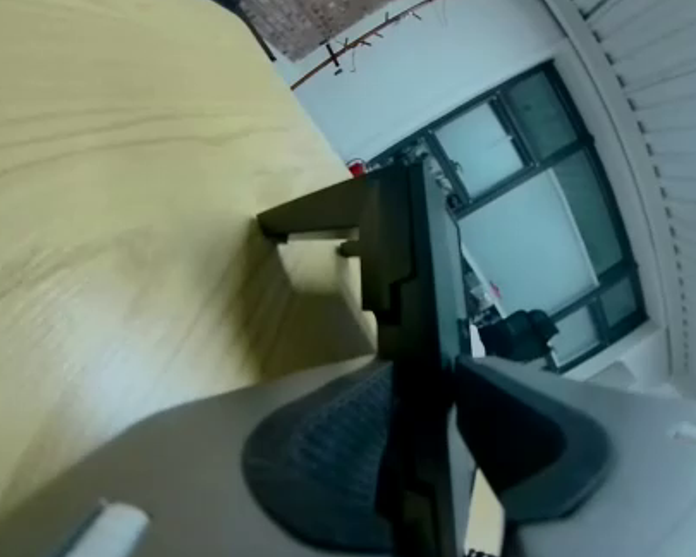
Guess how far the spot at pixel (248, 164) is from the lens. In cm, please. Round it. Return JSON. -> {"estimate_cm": 18}
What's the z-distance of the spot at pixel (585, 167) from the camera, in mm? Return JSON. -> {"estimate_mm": 1695}
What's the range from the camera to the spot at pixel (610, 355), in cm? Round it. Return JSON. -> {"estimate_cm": 210}
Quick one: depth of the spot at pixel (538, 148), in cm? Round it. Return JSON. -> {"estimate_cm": 178}
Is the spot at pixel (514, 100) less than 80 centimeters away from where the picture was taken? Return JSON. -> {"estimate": false}
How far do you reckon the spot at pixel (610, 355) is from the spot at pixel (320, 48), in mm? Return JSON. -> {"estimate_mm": 4527}
